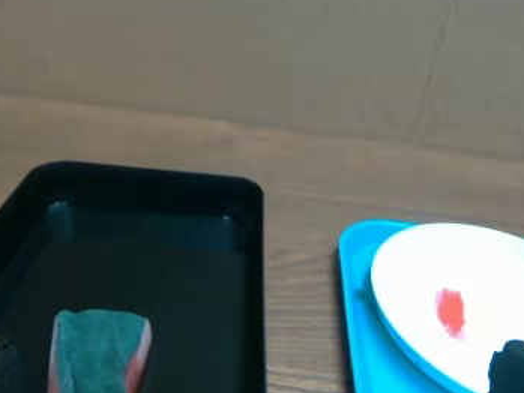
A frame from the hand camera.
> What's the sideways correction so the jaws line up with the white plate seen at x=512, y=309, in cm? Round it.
19 cm to the right.
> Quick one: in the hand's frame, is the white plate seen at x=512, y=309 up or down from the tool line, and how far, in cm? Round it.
It's 17 cm down.
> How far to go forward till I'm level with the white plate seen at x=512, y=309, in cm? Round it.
The white plate seen at x=512, y=309: 22 cm.
